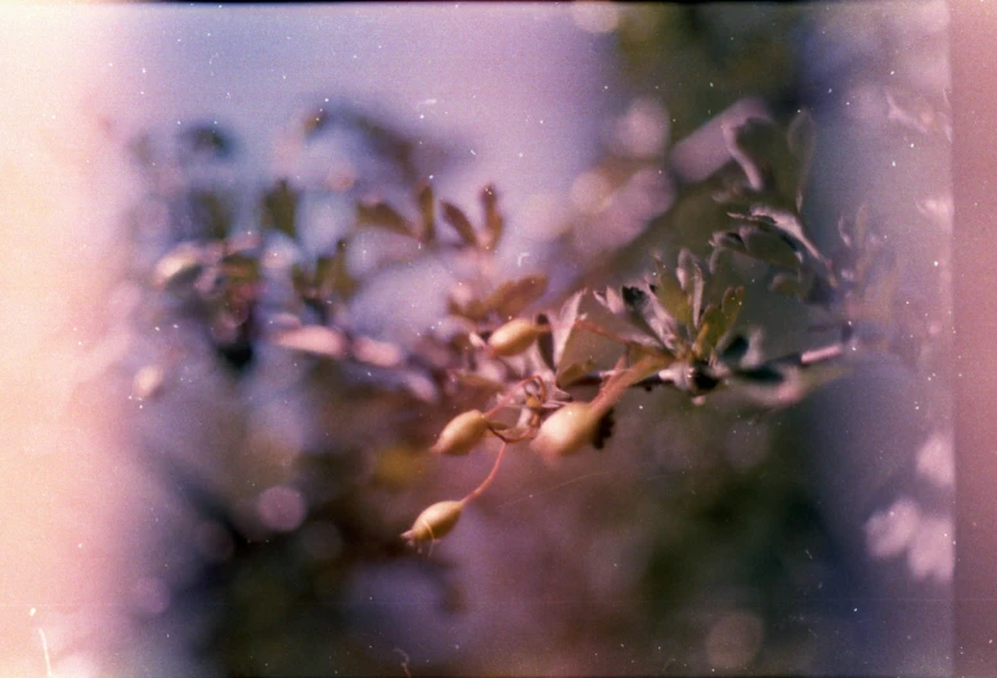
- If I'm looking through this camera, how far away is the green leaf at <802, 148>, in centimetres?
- The estimated depth of the green leaf at <802, 148> from the camera is 12.1 cm.
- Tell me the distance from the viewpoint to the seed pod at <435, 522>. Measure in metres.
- The seed pod at <435, 522> appears at a camera distance of 0.108 m.
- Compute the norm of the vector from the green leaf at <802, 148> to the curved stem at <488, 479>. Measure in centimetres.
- Between the green leaf at <802, 148> and the curved stem at <488, 479>, the distance is 6.3 cm.
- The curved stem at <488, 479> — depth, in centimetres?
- The curved stem at <488, 479> is at a depth of 11.5 cm.
